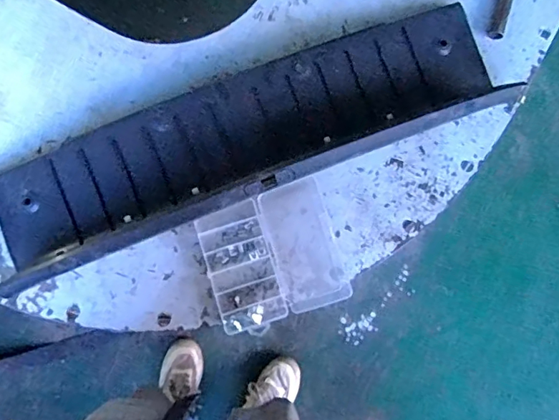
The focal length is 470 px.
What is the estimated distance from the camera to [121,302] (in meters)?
0.772

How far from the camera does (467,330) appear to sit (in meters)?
1.273

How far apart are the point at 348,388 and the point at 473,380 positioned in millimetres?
331

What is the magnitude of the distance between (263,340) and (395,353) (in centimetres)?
36.2

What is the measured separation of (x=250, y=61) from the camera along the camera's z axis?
2.762 feet

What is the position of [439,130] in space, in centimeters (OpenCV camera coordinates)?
(28.4, -14.1, 82.3)

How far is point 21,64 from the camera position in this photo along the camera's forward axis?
85.0 centimetres

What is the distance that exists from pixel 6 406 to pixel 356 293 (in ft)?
3.124

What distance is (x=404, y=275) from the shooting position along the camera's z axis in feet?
4.287

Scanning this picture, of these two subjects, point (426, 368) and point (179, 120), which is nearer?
point (179, 120)

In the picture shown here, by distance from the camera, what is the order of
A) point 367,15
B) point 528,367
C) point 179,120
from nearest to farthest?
point 179,120 < point 367,15 < point 528,367

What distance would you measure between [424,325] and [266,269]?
70.1cm

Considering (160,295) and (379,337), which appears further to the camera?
(379,337)

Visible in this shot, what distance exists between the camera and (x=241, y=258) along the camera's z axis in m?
0.773

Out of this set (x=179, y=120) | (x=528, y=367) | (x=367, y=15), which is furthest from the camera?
(x=528, y=367)

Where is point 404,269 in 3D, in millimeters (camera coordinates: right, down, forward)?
(349, 166, 1306)

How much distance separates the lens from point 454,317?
4.219 feet

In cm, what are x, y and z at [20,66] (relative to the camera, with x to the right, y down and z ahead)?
(-46.8, -26.0, 85.0)

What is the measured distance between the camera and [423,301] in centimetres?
131.1

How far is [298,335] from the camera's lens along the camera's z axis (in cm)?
124.6

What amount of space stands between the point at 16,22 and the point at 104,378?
87.2cm

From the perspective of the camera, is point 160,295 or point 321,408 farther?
point 321,408

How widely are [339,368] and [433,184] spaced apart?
0.662 m
